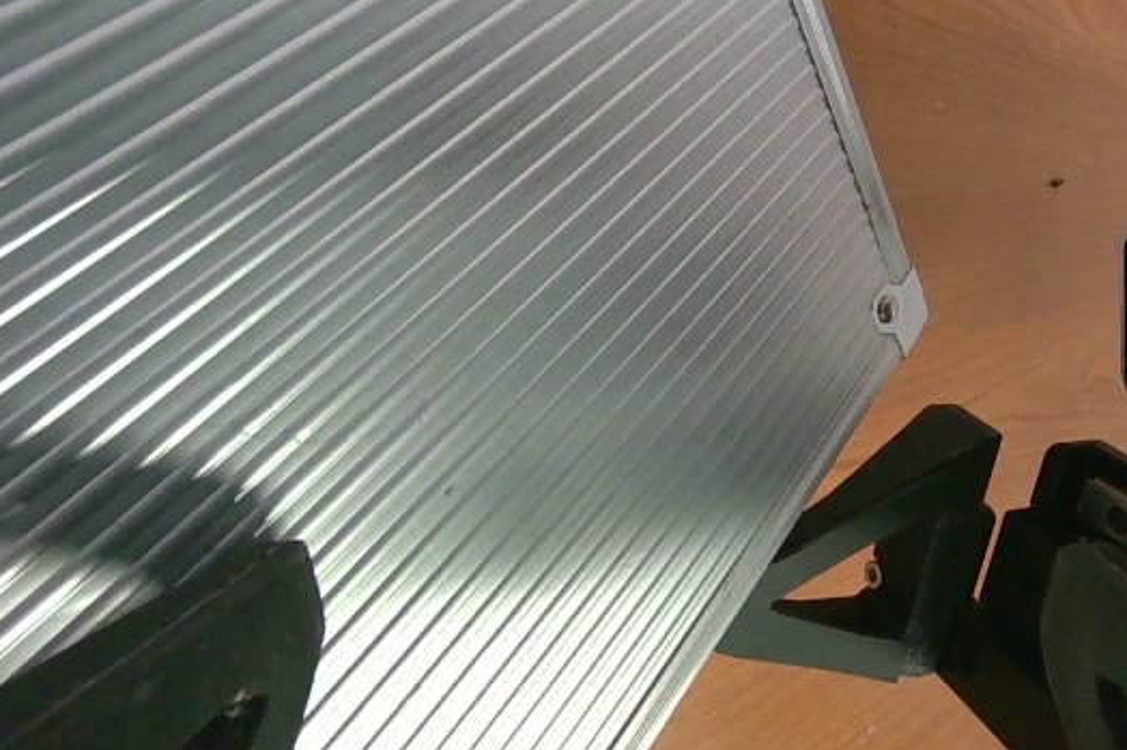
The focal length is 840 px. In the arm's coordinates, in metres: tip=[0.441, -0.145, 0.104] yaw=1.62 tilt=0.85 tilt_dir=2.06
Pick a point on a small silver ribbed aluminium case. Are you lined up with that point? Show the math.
Small silver ribbed aluminium case: pixel (446, 233)
Going straight down, the gripper lands at: (528, 526)
Error right in the picture ~ -0.011 m
Error up in the picture ~ 0.041 m
Picture right, in the arm's axes = (cos(yaw), sin(yaw)) = (cos(1.62), sin(1.62)) = (-0.049, 0.999)
Picture up, in the arm's axes = (-sin(yaw), cos(yaw)) = (-0.999, -0.049)
Move = error right * picture right + error up * picture up = -0.011 * (-0.049, 0.999) + 0.041 * (-0.999, -0.049) = (-0.040, -0.013) m
New position = tip + move = (0.441, -0.145) + (-0.040, -0.013) = (0.401, -0.158) m
Distance to move = sqrt((-0.040)**2 + (-0.013)**2) = 0.042 m
Lined up (within 0.02 m)? 0.042 >= 0.02, so no
